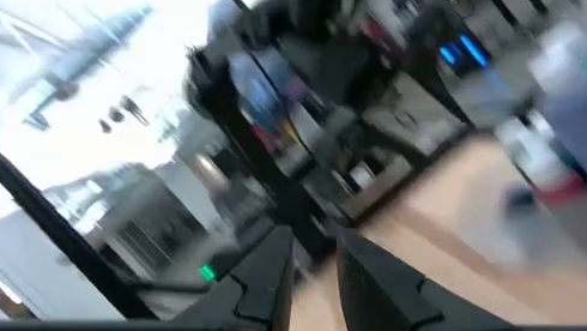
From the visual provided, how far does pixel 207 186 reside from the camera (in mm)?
4578

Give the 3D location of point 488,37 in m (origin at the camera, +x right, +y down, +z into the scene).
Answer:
(2.392, -1.568, 4.888)

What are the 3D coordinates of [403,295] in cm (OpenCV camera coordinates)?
(1.9, 2.3, 6.8)

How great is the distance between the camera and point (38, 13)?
11.195 ft

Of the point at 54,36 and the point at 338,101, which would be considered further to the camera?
the point at 54,36

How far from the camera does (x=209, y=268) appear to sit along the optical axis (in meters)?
1.134

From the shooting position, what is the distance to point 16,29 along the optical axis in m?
3.436

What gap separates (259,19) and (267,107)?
3.342ft

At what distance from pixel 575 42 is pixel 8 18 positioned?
4.255 metres

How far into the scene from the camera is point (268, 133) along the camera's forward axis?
1544 mm

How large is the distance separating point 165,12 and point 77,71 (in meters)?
1.106

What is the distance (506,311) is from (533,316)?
27mm

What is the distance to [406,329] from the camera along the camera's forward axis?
0.062m

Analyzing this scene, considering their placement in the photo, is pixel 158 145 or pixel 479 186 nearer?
pixel 479 186

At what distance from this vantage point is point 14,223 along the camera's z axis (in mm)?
3526

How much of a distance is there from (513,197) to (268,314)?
514 millimetres

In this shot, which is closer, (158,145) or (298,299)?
(298,299)

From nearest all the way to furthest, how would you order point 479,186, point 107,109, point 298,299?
point 479,186, point 298,299, point 107,109

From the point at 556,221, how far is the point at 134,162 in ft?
14.433

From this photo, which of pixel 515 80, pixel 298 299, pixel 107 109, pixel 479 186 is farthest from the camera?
pixel 107 109

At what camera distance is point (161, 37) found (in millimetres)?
3983

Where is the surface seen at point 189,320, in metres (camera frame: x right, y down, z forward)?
(-0.015, 0.023, 0.055)

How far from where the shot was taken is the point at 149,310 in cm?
74.6
